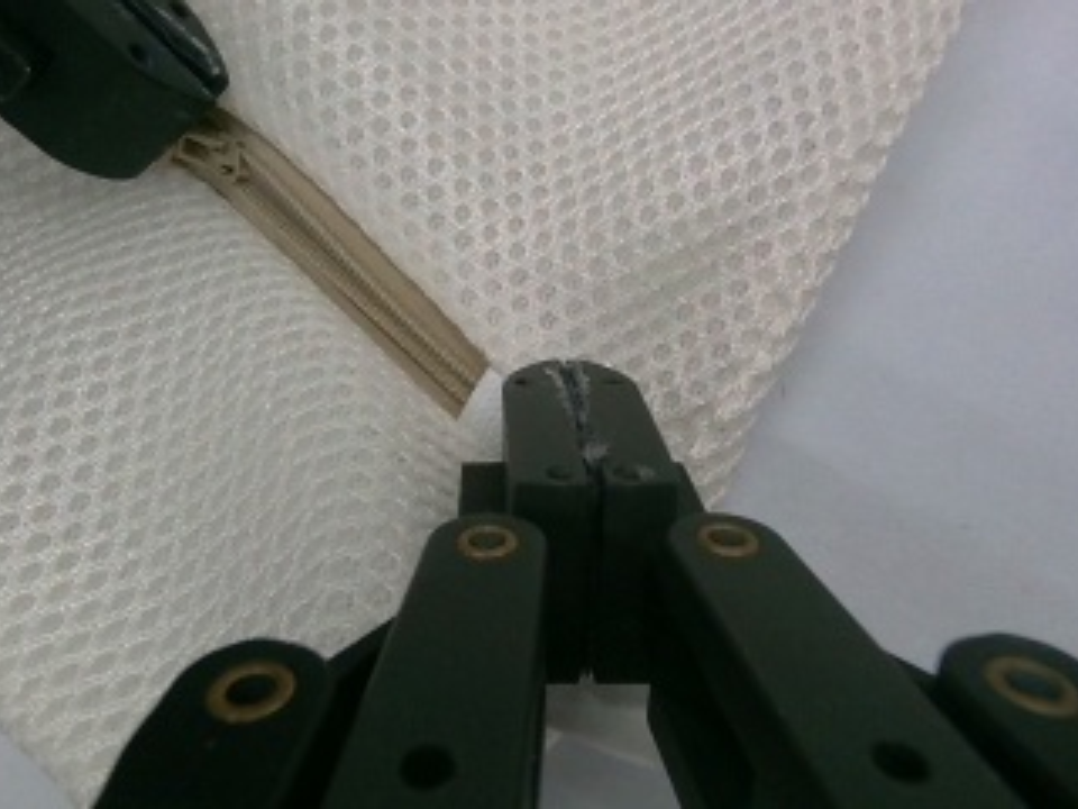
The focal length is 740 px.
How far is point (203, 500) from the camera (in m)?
0.103
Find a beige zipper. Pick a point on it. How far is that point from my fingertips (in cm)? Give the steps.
Where the fingertips would meet: at (578, 446), depth ≈ 11.2 cm
Beige zipper: at (352, 284), depth ≈ 10.8 cm
Ahead = object depth − fingertip depth = 10.8 − 11.2 = -0.4 cm
Right of the fingertips ≈ -3.4 cm
Down from the fingertips ≈ -2.4 cm
Total distance = √(ahead² + right² + down²) = √((-0.4)² + (-3.4)² + (-2.4)²) = 4.2 cm
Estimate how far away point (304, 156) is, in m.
0.121
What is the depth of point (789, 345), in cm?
10.6
